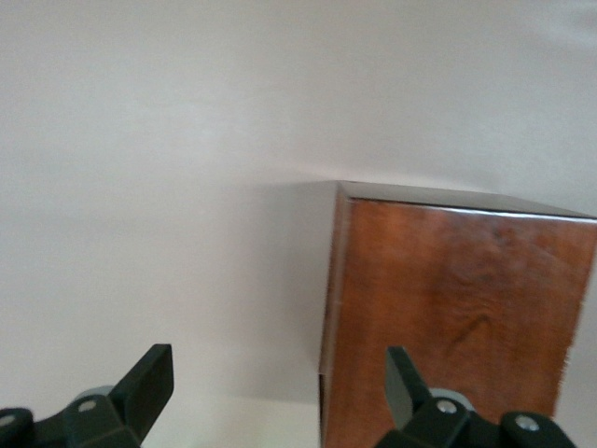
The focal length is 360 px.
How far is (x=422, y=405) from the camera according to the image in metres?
0.11

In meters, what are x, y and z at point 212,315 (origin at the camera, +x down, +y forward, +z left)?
(0.151, 0.626, 0.155)

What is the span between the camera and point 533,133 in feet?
1.78

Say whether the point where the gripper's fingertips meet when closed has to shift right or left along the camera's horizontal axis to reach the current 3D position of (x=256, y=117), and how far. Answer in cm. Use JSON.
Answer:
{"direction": "left", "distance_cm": 5.9}

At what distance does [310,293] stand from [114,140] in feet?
1.32

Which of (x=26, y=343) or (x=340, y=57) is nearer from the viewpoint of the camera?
(x=340, y=57)

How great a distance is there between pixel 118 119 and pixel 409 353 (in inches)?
21.12

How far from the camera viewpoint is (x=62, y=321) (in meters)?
0.64

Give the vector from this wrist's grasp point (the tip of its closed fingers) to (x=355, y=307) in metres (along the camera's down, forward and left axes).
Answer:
(0.023, 0.222, -0.068)

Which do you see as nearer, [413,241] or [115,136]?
[413,241]

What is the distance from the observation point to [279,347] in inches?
24.92

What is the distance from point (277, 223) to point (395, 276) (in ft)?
0.84

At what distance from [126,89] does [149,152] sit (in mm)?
101

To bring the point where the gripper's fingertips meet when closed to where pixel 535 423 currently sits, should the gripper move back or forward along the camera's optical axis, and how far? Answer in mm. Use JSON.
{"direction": "back", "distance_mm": 70}

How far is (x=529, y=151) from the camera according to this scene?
0.55 meters

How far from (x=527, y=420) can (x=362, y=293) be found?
288 millimetres

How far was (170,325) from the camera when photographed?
2.077 ft

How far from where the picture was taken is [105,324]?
2.093ft

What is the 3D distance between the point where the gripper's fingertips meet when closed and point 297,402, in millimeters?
552

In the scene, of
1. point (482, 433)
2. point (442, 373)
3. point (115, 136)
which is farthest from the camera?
point (115, 136)

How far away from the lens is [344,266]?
378 millimetres

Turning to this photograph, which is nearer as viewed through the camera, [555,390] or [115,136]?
[555,390]

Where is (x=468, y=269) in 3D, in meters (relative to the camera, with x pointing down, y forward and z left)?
(0.043, 0.372, -0.173)

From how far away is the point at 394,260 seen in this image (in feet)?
1.23

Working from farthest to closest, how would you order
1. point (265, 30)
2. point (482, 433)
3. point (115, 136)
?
1. point (115, 136)
2. point (265, 30)
3. point (482, 433)

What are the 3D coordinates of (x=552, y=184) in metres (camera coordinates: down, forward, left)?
(-0.068, 0.557, -0.391)

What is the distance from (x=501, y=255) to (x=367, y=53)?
13.55 inches
